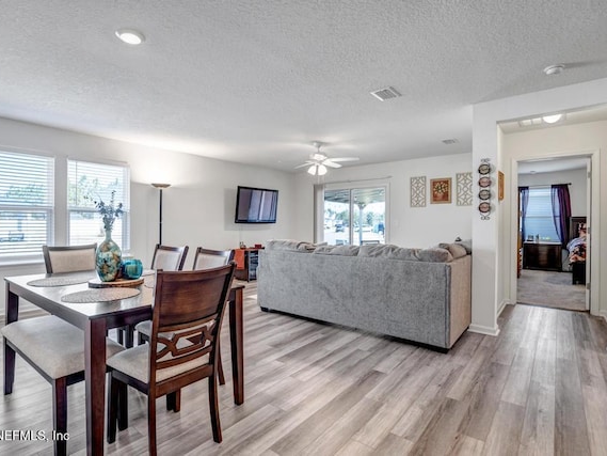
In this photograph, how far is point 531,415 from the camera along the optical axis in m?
2.07

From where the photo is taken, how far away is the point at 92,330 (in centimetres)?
142

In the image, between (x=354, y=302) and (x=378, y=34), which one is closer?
(x=378, y=34)

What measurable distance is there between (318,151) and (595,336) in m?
4.32

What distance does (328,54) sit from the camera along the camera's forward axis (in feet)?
8.39

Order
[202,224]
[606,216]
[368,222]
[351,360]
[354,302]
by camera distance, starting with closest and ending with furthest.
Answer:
[351,360]
[354,302]
[606,216]
[202,224]
[368,222]

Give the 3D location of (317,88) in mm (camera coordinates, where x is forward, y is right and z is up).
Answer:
(3187, 127, 1329)

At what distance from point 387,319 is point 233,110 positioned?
281 centimetres

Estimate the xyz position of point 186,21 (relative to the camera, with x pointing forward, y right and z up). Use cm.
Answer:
(210, -75, 131)

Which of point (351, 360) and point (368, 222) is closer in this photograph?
point (351, 360)

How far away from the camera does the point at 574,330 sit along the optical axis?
147 inches

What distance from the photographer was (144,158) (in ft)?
17.7

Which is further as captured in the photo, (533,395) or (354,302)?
(354,302)

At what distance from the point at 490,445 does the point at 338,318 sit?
6.40 ft

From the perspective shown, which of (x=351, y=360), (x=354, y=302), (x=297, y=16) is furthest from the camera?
(x=354, y=302)

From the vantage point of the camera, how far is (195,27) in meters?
2.16

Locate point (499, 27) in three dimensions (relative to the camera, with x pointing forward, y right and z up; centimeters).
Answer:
(221, 126, 129)

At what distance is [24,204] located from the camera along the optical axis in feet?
13.5

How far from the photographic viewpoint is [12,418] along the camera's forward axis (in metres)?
1.91

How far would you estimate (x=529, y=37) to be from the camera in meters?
2.34

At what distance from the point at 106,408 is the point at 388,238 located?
6.08 metres

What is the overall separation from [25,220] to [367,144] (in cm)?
498

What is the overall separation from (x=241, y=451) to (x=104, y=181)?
457cm
